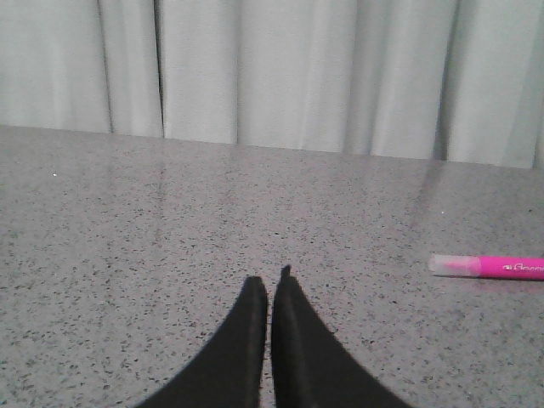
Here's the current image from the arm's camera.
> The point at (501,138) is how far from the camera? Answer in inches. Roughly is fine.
24 in
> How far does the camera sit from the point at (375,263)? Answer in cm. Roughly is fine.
33 cm
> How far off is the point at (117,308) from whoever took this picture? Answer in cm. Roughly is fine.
25 cm
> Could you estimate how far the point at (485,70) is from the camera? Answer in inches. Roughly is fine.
23 in
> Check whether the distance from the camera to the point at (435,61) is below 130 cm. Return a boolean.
True
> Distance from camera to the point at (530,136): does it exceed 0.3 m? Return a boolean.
True
